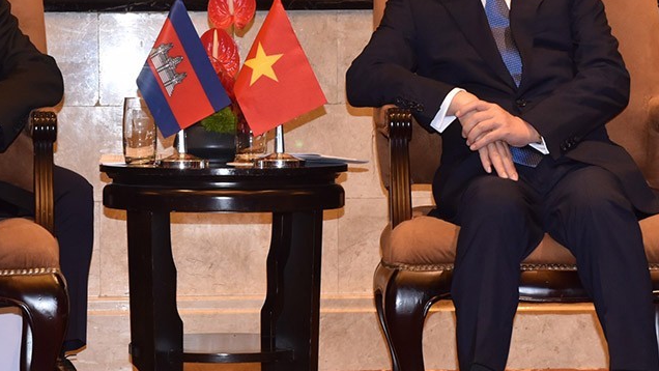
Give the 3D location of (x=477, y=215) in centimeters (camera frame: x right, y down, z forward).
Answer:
(35, 7, 319)

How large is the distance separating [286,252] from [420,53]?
2.28 feet

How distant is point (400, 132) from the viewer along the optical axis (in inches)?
137

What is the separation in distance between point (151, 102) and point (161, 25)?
1.29 meters

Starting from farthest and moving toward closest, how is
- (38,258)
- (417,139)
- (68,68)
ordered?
(68,68)
(417,139)
(38,258)

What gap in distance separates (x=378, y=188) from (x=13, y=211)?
167 centimetres

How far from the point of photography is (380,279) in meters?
3.46

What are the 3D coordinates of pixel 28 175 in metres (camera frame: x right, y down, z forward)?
(-0.85, -0.03, 3.71)

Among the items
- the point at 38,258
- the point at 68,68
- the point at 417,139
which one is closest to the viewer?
the point at 38,258

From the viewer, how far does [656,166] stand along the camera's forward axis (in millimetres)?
3815

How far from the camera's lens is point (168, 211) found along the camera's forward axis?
3303mm

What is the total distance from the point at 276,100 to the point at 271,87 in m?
0.03

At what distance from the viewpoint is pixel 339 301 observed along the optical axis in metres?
4.74

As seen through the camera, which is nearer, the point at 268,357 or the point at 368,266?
the point at 268,357

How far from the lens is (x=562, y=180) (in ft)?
11.1

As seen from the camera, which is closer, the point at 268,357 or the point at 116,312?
the point at 268,357

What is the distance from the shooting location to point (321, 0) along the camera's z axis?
4595 millimetres

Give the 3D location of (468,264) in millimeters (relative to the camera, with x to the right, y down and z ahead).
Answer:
(325, 185, 3178)

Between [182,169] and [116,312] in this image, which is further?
[116,312]

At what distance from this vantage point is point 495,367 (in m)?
3.17

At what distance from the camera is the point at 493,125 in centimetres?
337

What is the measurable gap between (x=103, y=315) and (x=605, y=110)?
1.97 metres

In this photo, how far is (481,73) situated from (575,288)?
0.67 meters
